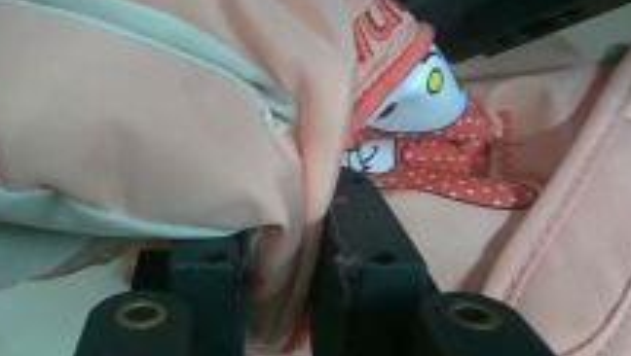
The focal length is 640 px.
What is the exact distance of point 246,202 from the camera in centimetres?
7.8

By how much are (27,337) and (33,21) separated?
0.145m

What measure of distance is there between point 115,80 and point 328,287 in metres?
0.036

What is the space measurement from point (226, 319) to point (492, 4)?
7.2 cm

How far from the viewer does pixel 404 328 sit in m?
0.073

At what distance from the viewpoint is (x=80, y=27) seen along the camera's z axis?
0.231ft

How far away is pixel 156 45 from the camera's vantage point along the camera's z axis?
0.074 m

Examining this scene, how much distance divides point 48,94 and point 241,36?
2.5cm

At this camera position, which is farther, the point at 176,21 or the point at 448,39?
the point at 448,39

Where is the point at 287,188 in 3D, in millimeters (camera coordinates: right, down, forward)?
(-4, 1, 81)

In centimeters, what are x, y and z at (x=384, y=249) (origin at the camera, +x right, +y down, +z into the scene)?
(0.8, 0.8, 7.6)

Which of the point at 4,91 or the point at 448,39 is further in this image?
the point at 448,39

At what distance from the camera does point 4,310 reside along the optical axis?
0.183 m

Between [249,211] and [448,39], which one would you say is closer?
[249,211]

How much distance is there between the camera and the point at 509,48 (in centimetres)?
12.1

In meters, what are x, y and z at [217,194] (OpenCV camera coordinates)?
(-0.012, 0.002, 0.076)

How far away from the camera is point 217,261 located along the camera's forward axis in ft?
0.250

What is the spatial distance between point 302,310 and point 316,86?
0.033 meters

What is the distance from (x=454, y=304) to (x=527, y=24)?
64mm

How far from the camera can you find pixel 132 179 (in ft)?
0.235

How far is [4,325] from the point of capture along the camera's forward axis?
18.2 cm
